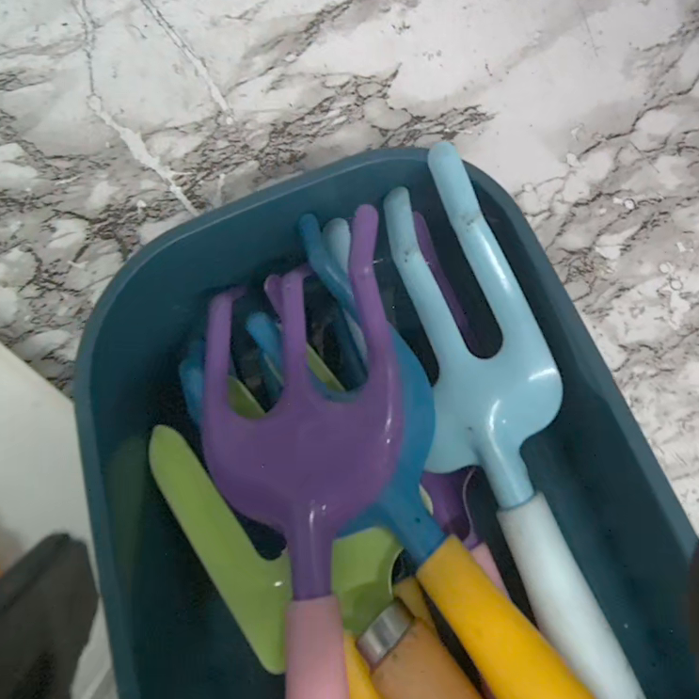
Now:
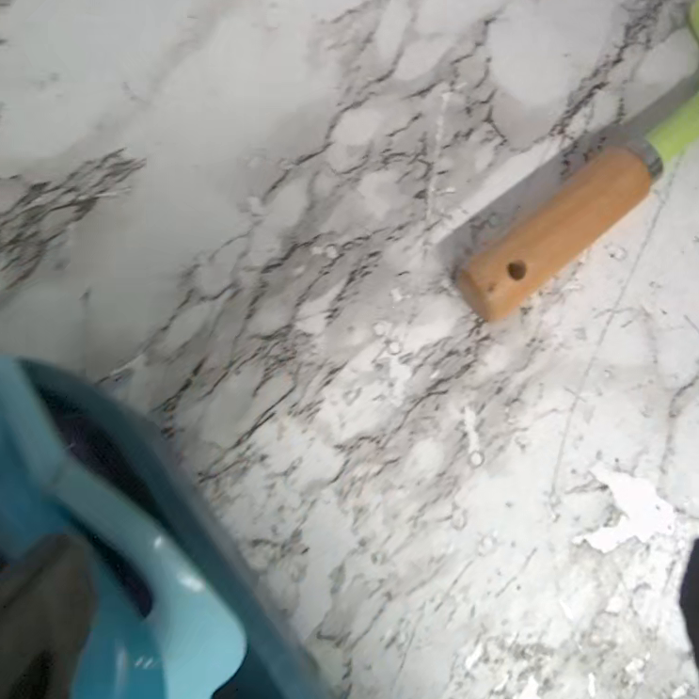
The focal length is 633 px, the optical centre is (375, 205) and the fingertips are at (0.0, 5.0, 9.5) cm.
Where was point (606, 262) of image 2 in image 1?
out of view
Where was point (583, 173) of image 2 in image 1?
out of view
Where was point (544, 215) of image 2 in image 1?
out of view
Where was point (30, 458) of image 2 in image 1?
[455, 204]
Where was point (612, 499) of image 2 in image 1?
out of view
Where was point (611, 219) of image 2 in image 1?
out of view
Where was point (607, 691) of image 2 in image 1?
out of view
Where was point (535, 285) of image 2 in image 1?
out of view
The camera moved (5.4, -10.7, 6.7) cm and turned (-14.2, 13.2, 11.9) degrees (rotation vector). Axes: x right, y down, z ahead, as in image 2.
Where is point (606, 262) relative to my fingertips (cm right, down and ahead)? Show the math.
Match in image 1: out of view, so can't triangulate
Depth by eye: about 24.0 cm
Right of the camera: about 8.7 cm
Down from the camera: about 2.0 cm
Offset = (right, down, depth) - fingertips = (8.7, 2.0, 24.0) - (0.0, 5.0, 9.5) = (8.7, -3.0, 14.5) cm
Would closing now pinch that exact spot? no
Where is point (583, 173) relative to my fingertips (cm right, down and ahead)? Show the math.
Match in image 1: out of view, so can't triangulate
Depth by eye: about 22.9 cm
Right of the camera = (x - centre x) * depth / focal length = (583 - 375) * 22.9 / 633 = 7.5 cm
Down from the camera = (y - centre y) * depth / focal length = (173 - 205) * 22.9 / 633 = -1.2 cm
Offset = (right, down, depth) - fingertips = (7.5, -1.2, 22.9) - (0.0, 5.0, 9.5) = (7.5, -6.2, 13.4) cm
Would closing now pinch that exact spot? no
